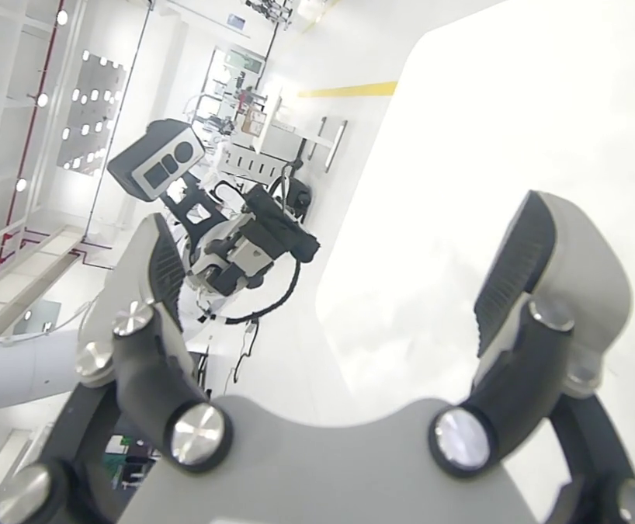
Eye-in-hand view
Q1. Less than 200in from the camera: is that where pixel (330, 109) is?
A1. yes

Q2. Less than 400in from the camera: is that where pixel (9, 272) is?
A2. yes

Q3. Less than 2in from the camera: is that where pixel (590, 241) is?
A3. no

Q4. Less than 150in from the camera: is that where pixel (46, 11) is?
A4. no

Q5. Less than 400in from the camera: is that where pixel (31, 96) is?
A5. yes

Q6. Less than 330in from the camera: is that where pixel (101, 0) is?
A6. yes

